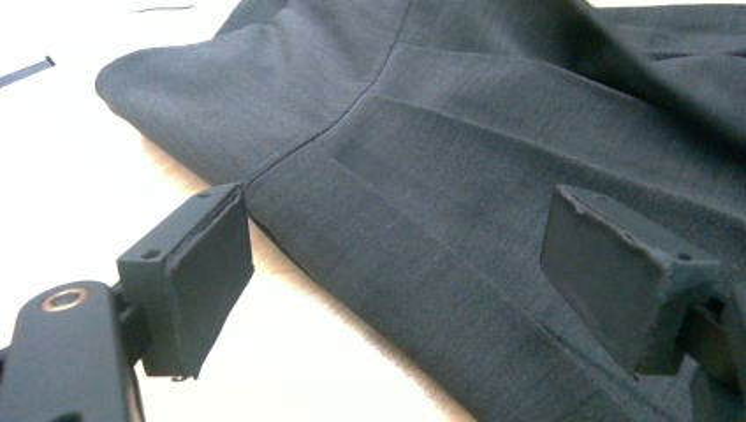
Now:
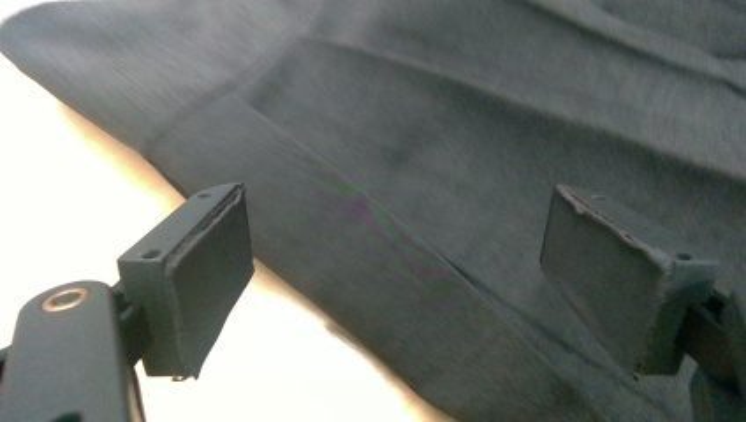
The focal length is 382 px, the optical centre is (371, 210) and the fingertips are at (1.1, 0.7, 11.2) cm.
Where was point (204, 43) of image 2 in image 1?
[285, 93]
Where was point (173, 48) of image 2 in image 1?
[255, 96]
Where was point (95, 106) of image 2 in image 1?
[190, 151]
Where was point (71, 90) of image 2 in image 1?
[166, 136]
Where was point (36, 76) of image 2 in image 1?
[133, 121]
